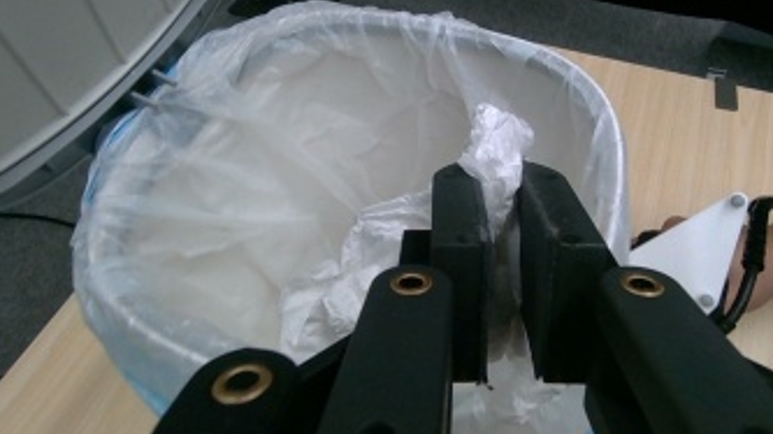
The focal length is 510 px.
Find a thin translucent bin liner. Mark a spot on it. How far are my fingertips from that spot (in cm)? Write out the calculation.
Where the fingertips would meet: pixel (493, 202), depth ≈ 11.4 cm
Thin translucent bin liner: pixel (312, 119), depth ≈ 31.8 cm
Ahead = object depth - fingertip depth = 31.8 - 11.4 = 20.4 cm
Right of the fingertips ≈ -9.7 cm
Down from the fingertips ≈ -3.9 cm
Distance = √(ahead² + right² + down²) = √(20.4² + (-9.7)² + (-3.9)²) = 22.9 cm
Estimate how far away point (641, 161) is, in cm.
49.0
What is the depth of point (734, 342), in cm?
38.9
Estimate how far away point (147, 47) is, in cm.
22.1
